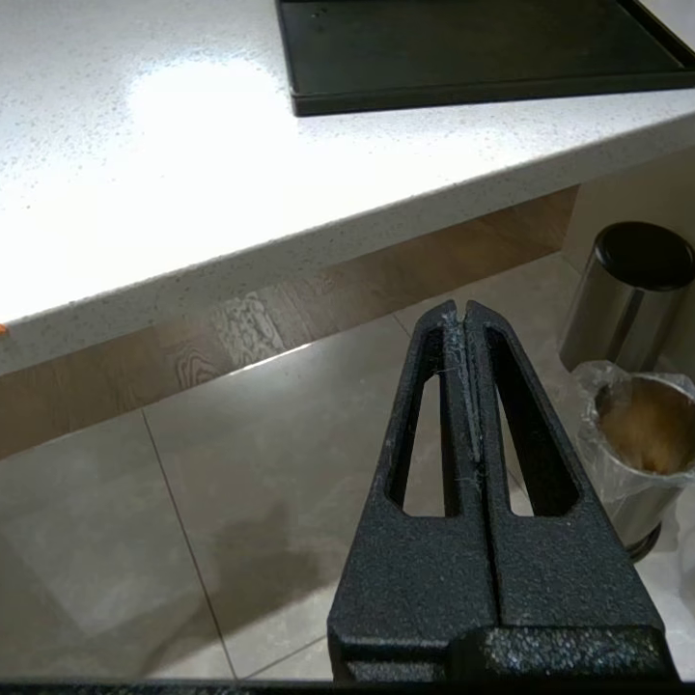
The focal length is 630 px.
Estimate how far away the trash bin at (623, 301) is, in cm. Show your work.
Actual size: about 18.3 cm
Opposite edges: (579, 285), (671, 319)
Size in the image = sqrt((671 - 579)^2 + (319 - 285)^2) = 98 px
Distance = focal length * actual size / size in the image = 630 * 18.3 / 98 = 117.6 cm
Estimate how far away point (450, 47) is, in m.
0.54
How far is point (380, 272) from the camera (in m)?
1.58
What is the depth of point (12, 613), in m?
1.01
